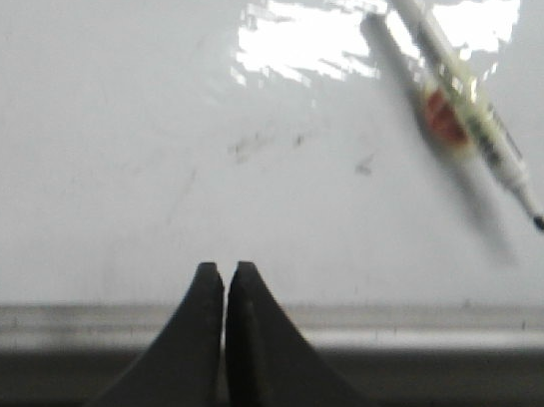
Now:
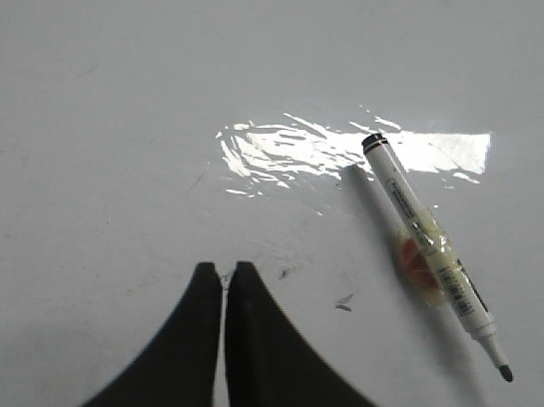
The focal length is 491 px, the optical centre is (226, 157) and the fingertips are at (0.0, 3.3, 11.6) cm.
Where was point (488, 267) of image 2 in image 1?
[523, 114]
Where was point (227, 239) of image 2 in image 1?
[235, 109]
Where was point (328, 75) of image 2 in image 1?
out of view
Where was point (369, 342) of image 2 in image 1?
[391, 203]
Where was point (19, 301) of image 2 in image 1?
[24, 187]
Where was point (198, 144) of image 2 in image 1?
[196, 2]
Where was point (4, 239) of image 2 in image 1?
[0, 125]
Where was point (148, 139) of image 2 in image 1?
[139, 1]
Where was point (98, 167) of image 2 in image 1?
[88, 37]
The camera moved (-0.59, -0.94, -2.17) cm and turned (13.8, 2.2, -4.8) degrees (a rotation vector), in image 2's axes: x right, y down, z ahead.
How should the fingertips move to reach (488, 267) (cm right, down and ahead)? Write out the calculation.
Same point in image 1: (523, 114)
Lens distortion: small
With the camera's turn undone = (523, 114) rotated by (-13.8, -2.2, 4.8) degrees = (499, 257)
Disparity in x = 499 − 488 = 11 px
Pixels from centre = 499 − 226 = 273 px
Depth = (focal length × move right − pixels from centre × move ahead) ÷ disparity = (491 × (-0.59) − 273 × (-2.17)) ÷ 11 = (-289.69 − (-592.41)) ÷ 11 = 302.72 ÷ 11 = 27.5 cm
Right of the camera ≈ 14.5 cm
Down from the camera ≈ 6.1 cm
From the fingertips = (right, down, depth) − fingertips = (14.5, 6.1, 27.5) − (0.0, 3.3, 11.6) = (14.5, 2.8, 15.9) cm
Between the fingers? no
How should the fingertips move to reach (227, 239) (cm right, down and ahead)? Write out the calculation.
Same point in image 1: (235, 109)
Lens distortion: small
With the camera's turn undone = (235, 109) rotated by (-13.8, -2.2, 4.8) degrees = (215, 228)
Disparity in x = 215 − 227 = -12 px
Pixels from centre = 215 − 226 = -11 px
Depth = (focal length × move right − pixels from centre × move ahead) ÷ disparity = (491 × (-0.59) − (-11) × (-2.17)) ÷ (-12) = (-289.69 − 23.87) ÷ (-12) = -313.56 ÷ (-12) = 26.1 cm
Right of the camera = (x − centre x) × depth ÷ focal length = (227 − 226) × 26.1 ÷ 491 = 0.1 cm
Down from the camera = (y − centre y) × depth ÷ focal length = (239 − 157) × 26.1 ÷ 491 = 4.4 cm
From the fingertips = (right, down, depth) − fingertips = (0.1, 4.4, 26.1) − (0.0, 3.3, 11.6) = (0.1, 1.1, 14.5) cm
Between the fingers? no
